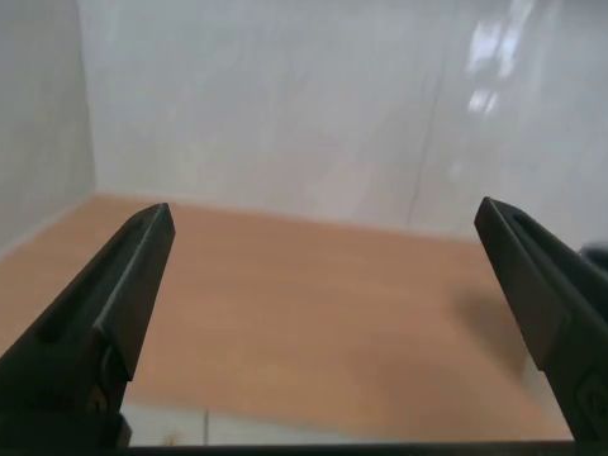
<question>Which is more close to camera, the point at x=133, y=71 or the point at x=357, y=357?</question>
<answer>point at x=357, y=357</answer>
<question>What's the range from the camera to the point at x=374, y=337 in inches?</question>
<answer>23.8</answer>
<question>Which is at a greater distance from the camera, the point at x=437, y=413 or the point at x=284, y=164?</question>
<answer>point at x=284, y=164</answer>
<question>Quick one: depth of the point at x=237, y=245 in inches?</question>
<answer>31.6</answer>
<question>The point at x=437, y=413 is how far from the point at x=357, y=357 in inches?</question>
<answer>4.7</answer>
